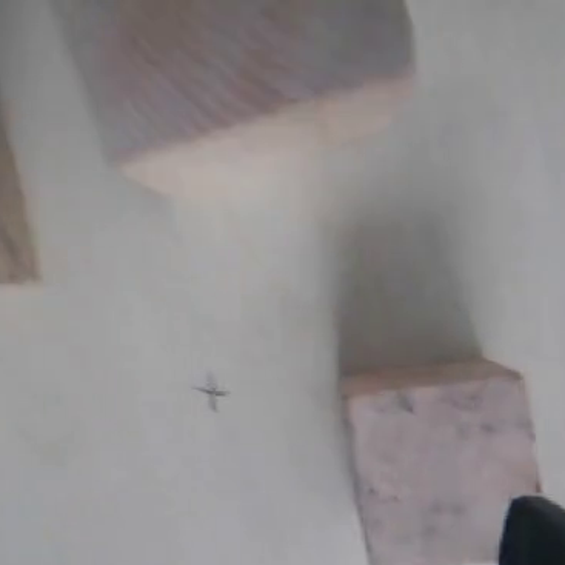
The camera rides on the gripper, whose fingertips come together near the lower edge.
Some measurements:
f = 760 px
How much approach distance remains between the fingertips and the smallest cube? Approximately 44 mm.
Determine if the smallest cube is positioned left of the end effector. No.
